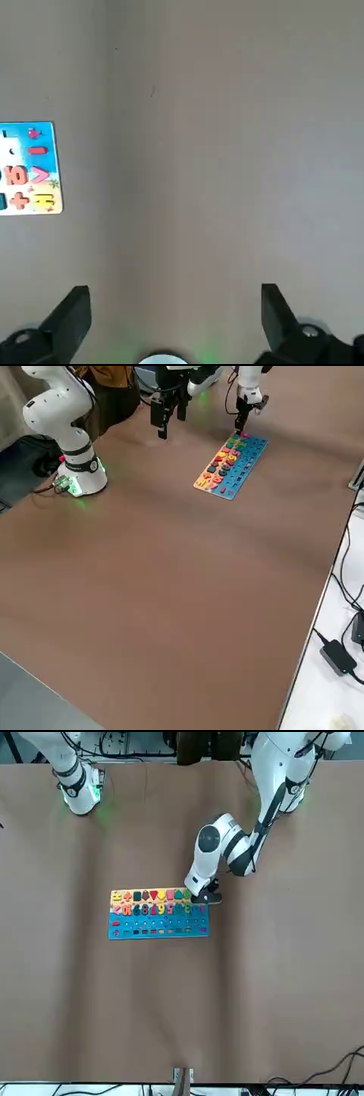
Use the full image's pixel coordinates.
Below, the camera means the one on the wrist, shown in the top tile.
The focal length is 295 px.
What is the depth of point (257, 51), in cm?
52.7
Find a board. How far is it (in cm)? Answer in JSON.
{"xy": [4, 169], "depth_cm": 55.7}
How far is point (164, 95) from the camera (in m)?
0.541
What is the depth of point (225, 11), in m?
0.513
